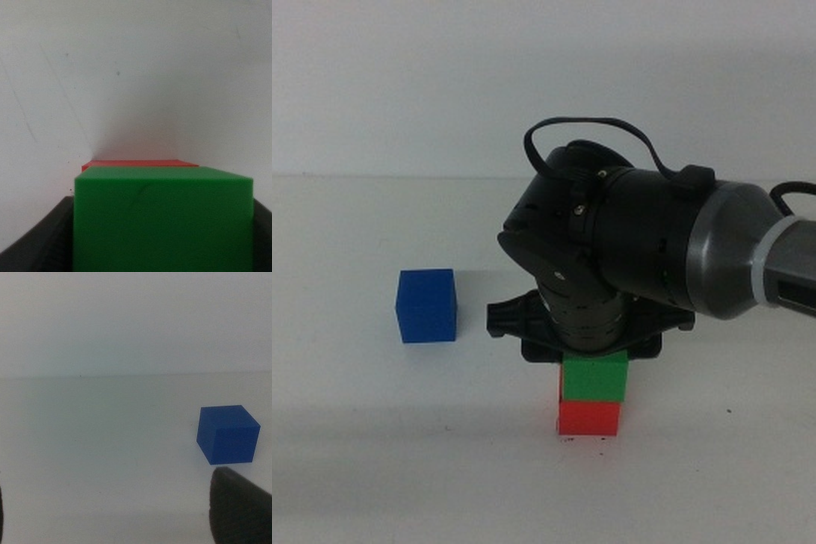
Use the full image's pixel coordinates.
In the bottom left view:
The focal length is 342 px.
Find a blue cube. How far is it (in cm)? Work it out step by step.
Location: (228, 434)
Edges: (196, 436), (258, 433)
Size in pixels = √((258 − 196)² + (436 − 433)²) = 62 px
Actual size ≈ 7.2 cm
Distance from the camera = focal length × actual size ÷ size in pixels = 342 × 7.2 ÷ 62 = 39.7 cm
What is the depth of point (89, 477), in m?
0.388
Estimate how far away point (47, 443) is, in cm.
44.9
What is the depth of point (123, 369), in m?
0.623
